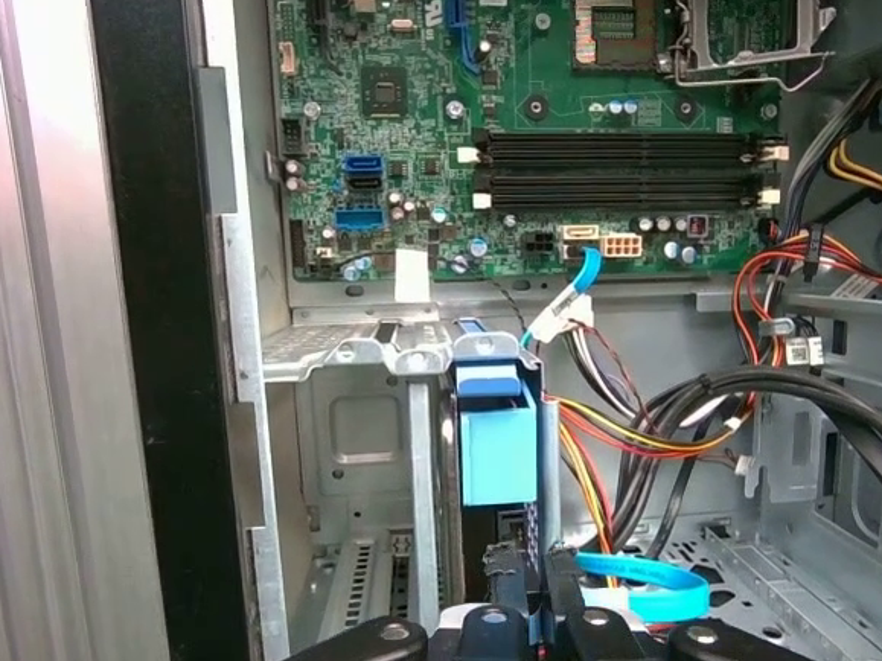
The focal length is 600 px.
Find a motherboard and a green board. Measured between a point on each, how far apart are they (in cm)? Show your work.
Motherboard: pixel (495, 127), depth ≈ 28.9 cm
Green board: pixel (404, 125), depth ≈ 28.4 cm
Gap in the image plane ≈ 4.3 cm
Depth gap = 28.9 - 28.4 = 0.5 cm
Distance = √(gap in the image plane² + depth gap²) = √(4.3² + 0.5²) = 4.3 cm
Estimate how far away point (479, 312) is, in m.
0.310
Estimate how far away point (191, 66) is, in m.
0.128
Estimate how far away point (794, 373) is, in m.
0.255
